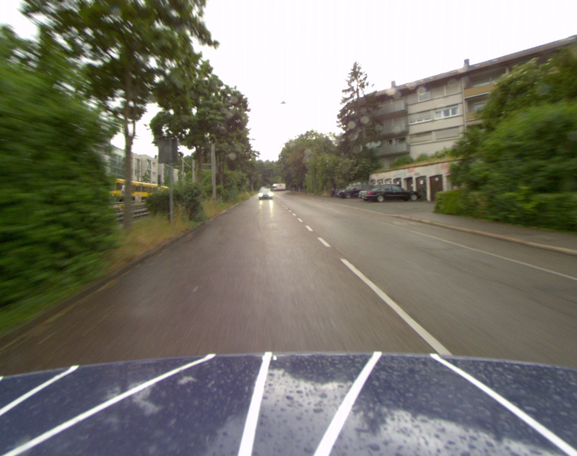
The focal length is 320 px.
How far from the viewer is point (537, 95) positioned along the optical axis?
22897 mm

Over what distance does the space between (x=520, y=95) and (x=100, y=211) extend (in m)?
29.1

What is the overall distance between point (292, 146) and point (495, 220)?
65825 mm

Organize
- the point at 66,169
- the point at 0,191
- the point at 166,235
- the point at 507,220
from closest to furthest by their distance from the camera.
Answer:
the point at 0,191 → the point at 66,169 → the point at 166,235 → the point at 507,220

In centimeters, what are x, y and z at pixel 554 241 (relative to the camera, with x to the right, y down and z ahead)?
(713, 30, 927)

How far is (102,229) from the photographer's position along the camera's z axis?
5633 millimetres

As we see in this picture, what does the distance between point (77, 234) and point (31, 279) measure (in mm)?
1142

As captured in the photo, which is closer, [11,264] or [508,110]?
[11,264]

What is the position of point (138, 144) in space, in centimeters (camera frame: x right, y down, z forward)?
(-431, -238, 877)

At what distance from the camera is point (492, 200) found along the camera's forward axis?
39.6 ft

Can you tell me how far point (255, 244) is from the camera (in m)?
9.60

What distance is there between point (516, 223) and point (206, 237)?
10.4 meters

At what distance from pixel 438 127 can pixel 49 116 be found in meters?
45.4

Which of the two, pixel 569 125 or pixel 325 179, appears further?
pixel 325 179

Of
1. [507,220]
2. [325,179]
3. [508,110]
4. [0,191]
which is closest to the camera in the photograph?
[0,191]

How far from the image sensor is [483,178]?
40.5ft

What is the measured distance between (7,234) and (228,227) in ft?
33.8

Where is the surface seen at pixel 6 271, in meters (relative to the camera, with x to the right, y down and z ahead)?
(-3.21, 0.48, 3.56)

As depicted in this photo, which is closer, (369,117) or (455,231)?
(455,231)

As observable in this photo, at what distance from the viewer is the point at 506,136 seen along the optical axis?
38.3ft

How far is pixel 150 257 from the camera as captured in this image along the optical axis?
745cm

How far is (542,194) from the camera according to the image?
10434 mm

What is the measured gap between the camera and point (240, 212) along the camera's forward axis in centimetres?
2166
